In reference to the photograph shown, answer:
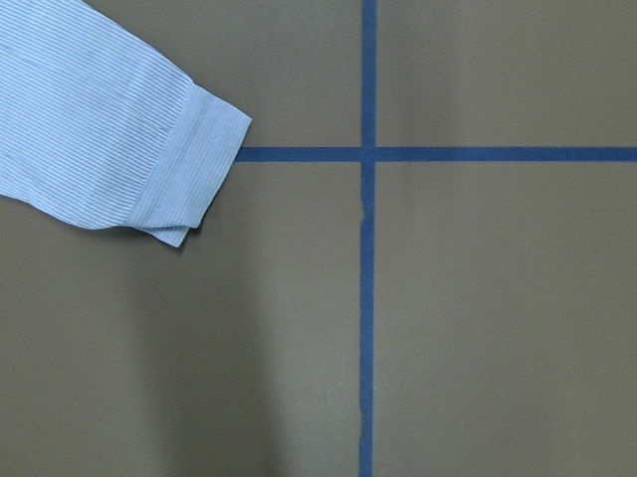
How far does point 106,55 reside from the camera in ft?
1.007

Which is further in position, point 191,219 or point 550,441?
point 550,441

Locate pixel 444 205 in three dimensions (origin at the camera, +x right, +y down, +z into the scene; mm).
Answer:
(87, -22, 320)

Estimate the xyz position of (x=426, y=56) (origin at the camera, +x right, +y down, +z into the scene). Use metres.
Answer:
(0.072, -0.122, 0.310)

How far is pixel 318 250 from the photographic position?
1.058 feet

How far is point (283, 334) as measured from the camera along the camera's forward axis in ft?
1.077

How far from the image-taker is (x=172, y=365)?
0.330 metres

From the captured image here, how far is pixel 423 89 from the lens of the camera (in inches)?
12.28

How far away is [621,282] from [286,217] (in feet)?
0.800

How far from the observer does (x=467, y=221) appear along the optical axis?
1.056 ft

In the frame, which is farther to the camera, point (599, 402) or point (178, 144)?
point (599, 402)

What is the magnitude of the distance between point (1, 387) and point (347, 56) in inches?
13.32

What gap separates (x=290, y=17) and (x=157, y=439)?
12.27 inches

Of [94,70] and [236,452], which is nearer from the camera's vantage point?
[94,70]

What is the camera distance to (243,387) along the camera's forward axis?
332 mm

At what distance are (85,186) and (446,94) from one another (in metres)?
0.251

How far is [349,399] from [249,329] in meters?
0.089

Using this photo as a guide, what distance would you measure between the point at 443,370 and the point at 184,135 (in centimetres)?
24.6

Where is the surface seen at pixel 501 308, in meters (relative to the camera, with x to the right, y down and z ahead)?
(0.130, 0.051, 0.329)

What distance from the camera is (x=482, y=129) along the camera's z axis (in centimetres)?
31.5

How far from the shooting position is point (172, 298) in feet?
1.067
